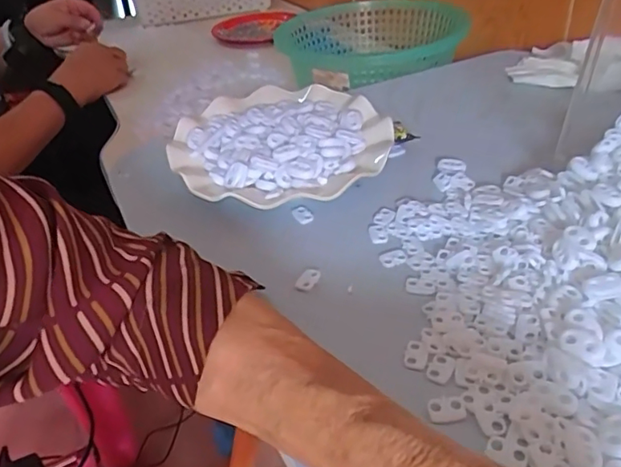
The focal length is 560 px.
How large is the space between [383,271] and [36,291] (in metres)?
0.21

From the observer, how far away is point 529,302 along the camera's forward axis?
1.048 feet

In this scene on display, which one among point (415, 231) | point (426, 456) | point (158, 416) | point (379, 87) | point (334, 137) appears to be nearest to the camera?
point (426, 456)

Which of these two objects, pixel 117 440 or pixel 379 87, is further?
pixel 117 440

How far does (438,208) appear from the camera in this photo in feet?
1.34

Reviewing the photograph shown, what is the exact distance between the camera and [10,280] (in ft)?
0.79

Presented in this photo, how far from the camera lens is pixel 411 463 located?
19.0cm

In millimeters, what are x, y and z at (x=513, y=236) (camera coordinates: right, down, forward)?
(134, 2, 369)

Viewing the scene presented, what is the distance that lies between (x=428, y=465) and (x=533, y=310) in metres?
0.16

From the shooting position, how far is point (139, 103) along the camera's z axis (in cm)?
81.7

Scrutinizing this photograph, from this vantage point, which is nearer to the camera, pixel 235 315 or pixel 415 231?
pixel 235 315

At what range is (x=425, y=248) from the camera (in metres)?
0.38

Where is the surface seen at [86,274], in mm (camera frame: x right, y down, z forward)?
(-105, 19, 263)

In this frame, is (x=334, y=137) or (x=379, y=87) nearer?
(x=334, y=137)

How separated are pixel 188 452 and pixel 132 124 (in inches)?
26.60

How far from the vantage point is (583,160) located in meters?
0.39

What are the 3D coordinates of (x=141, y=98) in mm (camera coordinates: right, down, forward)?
(-254, -203, 836)

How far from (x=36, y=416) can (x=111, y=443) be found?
0.797 feet

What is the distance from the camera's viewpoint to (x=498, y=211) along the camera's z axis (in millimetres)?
388

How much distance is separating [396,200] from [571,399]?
0.639ft

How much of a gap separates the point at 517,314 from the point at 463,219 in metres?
0.10

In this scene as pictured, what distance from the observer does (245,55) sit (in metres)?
0.94

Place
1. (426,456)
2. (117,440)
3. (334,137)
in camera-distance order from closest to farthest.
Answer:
(426,456), (334,137), (117,440)
